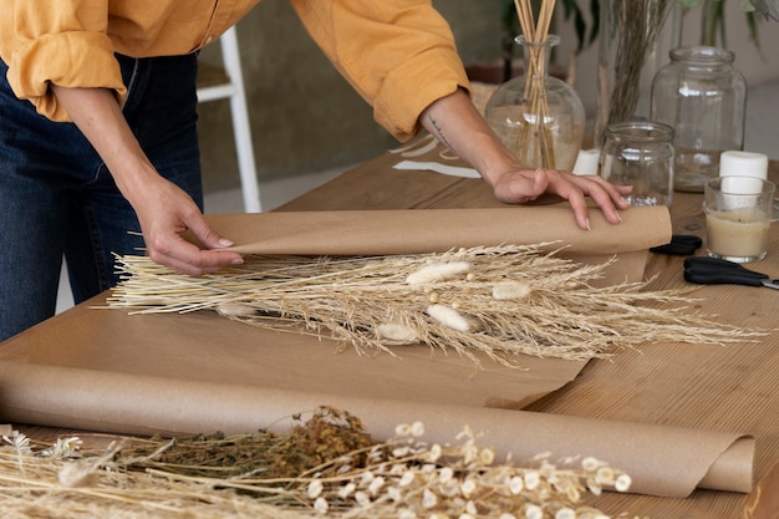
lens-to-clear glass jar @ column 699, row 111 distance (meters) ... 2.11
the clear glass jar @ column 699, row 111–the dried flower arrangement @ column 432, row 304 distance (meters) ... 0.65
far object the dried flower arrangement @ column 432, row 304 vs the surface at column 383, row 55 ... surface at column 383, row 55
depth reading for the glass cup with beige drink (meters) ... 1.83
spatial distance the surface at column 153, row 362 to the glass cup with beige drink @ column 738, row 217 (meters) ... 0.67
d(the surface at column 113, row 85, the surface at column 125, row 52) (meters) ... 0.20
the surface at column 153, row 362 z-depth (meters) ... 1.59
camera depth of the surface at column 113, row 85 (meters) ... 1.66
